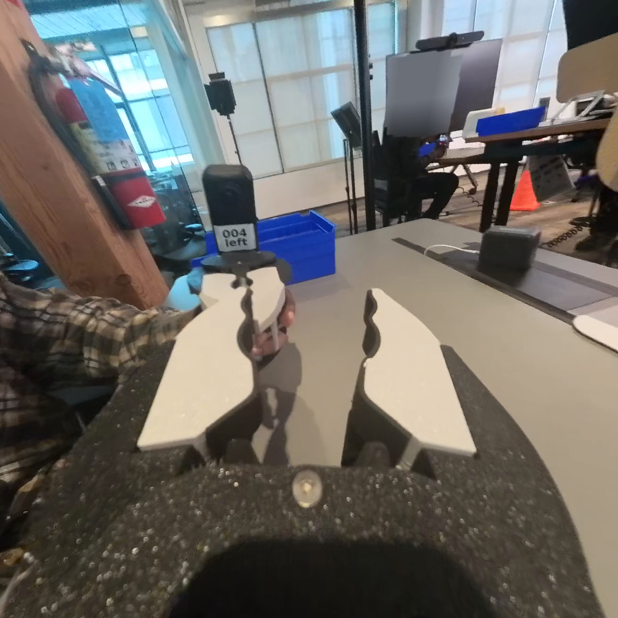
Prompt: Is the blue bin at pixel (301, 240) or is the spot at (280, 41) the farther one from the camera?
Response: The spot at (280, 41) is the farther one.

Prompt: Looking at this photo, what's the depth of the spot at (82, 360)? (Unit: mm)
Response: Close to 364 millimetres.

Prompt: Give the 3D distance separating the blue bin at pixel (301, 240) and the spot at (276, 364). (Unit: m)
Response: Around 0.256 metres, point to point.

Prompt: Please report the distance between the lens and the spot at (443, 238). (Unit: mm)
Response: It's roughly 630 millimetres from the lens.

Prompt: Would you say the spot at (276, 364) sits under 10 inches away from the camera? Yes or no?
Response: no

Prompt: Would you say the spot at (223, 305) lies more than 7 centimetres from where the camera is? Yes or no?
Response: yes

